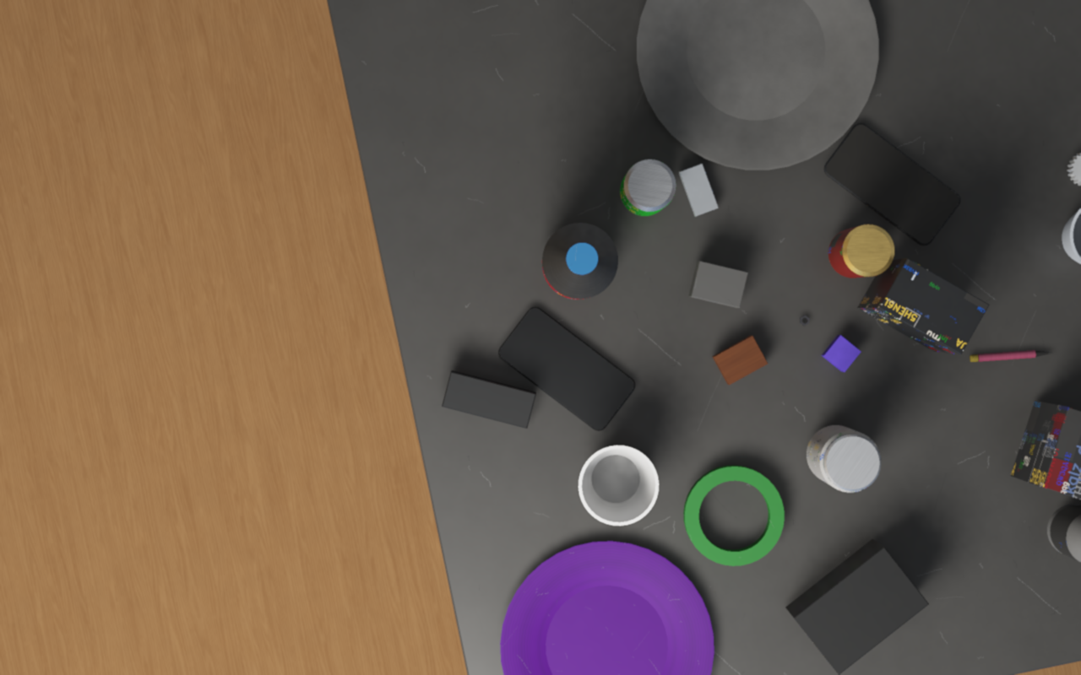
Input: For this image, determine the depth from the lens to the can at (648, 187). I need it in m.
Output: I'd estimate 2.53 metres.
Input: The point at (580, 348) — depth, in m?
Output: About 2.65 metres from the camera.
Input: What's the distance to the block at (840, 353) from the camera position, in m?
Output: 2.63 metres or so.
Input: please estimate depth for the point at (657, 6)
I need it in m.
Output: It's roughly 2.64 metres from the lens.
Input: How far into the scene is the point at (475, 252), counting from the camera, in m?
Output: Its depth is about 2.66 metres.
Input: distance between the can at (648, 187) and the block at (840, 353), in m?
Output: It comes to 0.29 metres.
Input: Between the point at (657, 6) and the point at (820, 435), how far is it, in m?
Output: Straight line: 0.49 metres.
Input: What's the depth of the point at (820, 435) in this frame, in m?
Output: The point at (820, 435) sits about 2.61 metres away.
